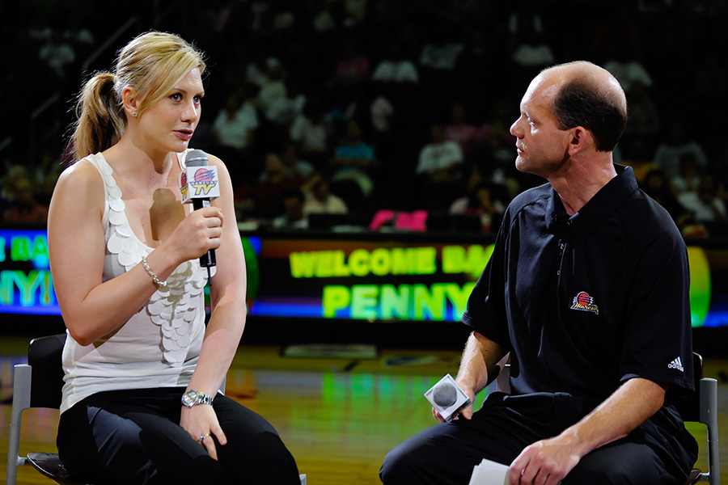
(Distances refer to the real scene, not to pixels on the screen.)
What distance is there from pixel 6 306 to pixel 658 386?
5367 millimetres

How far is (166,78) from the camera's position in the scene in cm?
216

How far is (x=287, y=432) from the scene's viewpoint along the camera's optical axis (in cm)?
419

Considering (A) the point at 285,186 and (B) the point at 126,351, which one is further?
(A) the point at 285,186

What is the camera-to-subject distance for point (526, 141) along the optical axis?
88.0 inches

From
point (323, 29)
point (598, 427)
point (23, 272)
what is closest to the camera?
point (598, 427)

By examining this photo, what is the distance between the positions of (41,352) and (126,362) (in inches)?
14.3

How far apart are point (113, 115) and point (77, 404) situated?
2.58 ft

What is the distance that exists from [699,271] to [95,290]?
4.87 metres

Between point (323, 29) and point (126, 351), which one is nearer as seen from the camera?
point (126, 351)

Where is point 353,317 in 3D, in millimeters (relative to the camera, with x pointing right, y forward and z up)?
(-78, 6133, -537)

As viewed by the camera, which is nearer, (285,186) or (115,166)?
(115,166)

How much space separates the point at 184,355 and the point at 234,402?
184 mm

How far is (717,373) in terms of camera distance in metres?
5.70

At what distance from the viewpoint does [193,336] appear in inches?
90.0

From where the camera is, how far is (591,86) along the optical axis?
2.15 m

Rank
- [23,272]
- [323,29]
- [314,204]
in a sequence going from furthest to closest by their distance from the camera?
[323,29] → [314,204] → [23,272]

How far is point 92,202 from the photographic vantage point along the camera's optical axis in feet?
7.00

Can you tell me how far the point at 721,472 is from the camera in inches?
146

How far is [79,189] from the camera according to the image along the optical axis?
6.97 feet

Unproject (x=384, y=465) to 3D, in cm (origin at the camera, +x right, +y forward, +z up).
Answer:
(5, 219, -57)

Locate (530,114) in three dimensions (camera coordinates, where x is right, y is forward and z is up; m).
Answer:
(0.43, 2.23, 0.33)

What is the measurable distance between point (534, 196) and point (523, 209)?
0.05 meters
